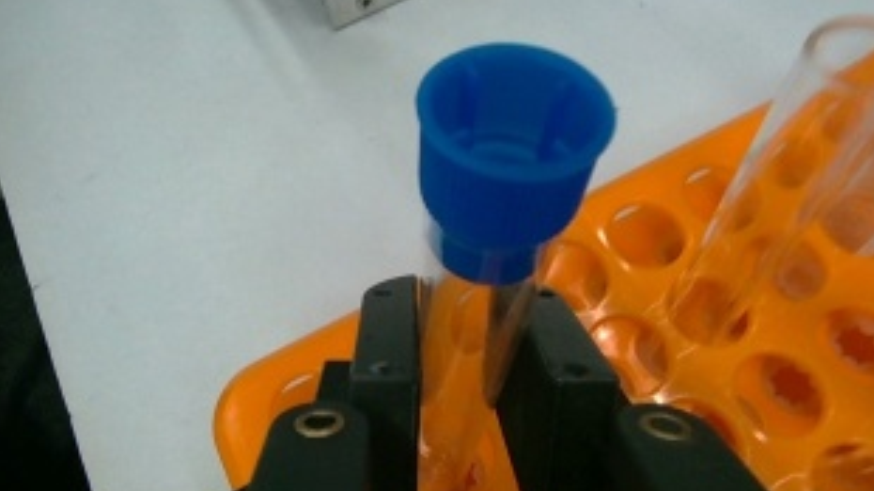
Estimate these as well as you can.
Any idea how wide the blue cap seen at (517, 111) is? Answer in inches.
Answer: 0.6 inches
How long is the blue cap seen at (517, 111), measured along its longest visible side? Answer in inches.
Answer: 0.9 inches
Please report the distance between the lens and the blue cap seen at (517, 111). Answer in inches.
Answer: 2.2 inches
